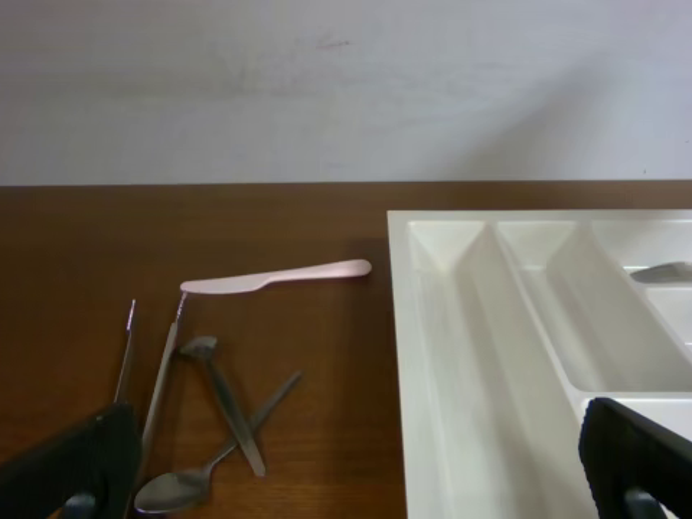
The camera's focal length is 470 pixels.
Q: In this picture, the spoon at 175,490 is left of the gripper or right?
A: From what I can see, left.
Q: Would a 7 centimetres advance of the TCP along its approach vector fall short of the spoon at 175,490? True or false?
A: True
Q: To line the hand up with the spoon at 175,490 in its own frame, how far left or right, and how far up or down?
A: The gripper should go 10.5 centimetres left and 15.7 centimetres down.
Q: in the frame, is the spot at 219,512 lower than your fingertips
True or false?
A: True.
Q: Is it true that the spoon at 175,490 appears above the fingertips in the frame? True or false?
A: False.
